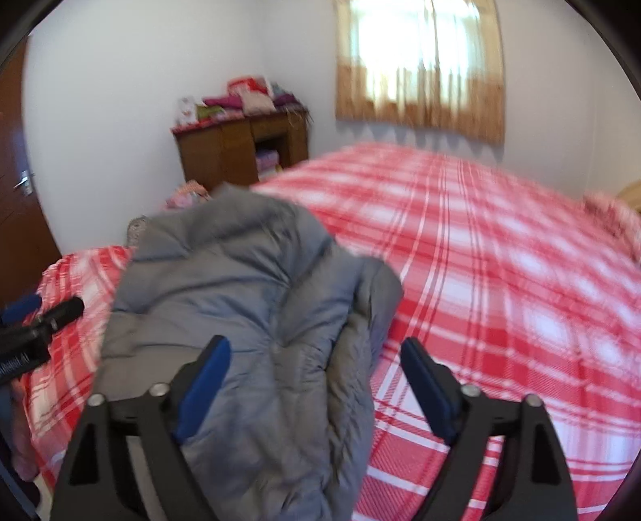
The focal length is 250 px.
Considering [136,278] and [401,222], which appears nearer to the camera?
[136,278]

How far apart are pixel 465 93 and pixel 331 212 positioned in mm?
1961

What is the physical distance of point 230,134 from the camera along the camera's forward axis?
150.5 cm

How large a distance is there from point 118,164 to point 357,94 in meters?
2.041

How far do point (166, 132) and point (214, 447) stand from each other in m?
2.184

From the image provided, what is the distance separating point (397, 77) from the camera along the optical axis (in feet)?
5.331

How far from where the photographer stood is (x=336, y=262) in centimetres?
22.0

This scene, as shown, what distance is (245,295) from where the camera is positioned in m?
0.192

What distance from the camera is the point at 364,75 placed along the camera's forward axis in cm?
173.9

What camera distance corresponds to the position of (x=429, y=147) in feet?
6.289

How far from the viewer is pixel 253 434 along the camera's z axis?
0.345 ft

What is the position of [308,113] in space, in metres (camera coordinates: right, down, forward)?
(-0.111, -1.495, 2.208)

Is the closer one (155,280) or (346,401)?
(346,401)

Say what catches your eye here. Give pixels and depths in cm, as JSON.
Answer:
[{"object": "bed", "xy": [502, 289], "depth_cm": 29.8}]

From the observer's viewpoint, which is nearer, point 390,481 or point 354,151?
point 390,481

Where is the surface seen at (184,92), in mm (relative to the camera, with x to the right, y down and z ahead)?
(-1125, -1449, 1523)

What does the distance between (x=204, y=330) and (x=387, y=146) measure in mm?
1399

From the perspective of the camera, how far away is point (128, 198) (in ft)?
4.693
